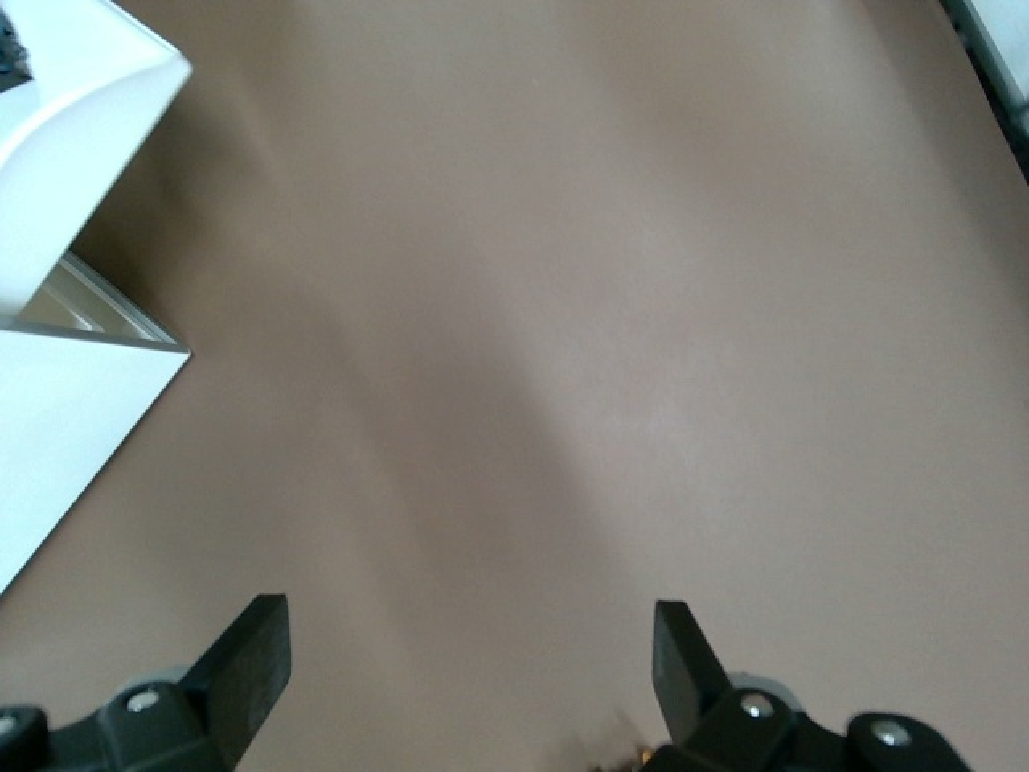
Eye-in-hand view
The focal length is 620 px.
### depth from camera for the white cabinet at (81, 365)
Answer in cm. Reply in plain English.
Roughly 38.3 centimeters from the viewpoint.

